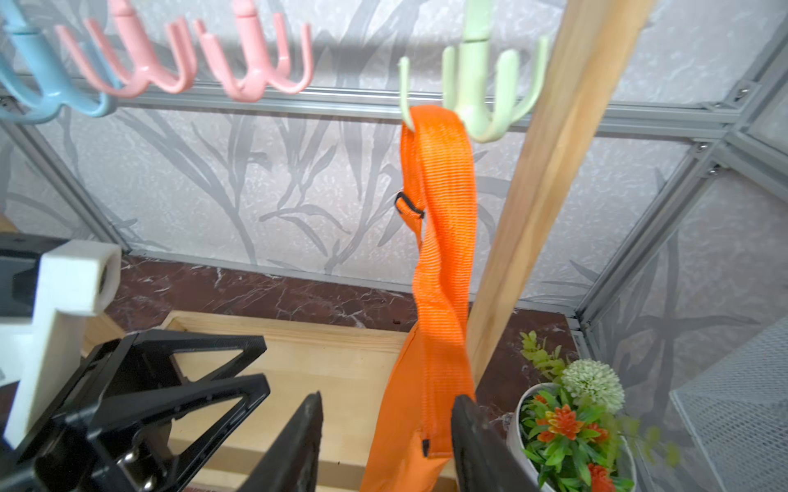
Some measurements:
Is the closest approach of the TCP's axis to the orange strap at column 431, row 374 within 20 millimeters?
no
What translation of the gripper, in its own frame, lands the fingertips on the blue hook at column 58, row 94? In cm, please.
left: 20.9, up: 9.1, forward: 13.4
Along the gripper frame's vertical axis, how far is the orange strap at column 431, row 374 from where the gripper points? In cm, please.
down: 3.5
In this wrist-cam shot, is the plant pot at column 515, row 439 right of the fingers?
yes
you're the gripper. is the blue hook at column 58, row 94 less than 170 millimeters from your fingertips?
no
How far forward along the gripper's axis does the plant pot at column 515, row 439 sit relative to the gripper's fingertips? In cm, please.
15.2
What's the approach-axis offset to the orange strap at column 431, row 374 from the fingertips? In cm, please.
4.1
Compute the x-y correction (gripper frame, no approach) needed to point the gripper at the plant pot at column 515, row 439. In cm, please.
right: 16.5, down: 27.3
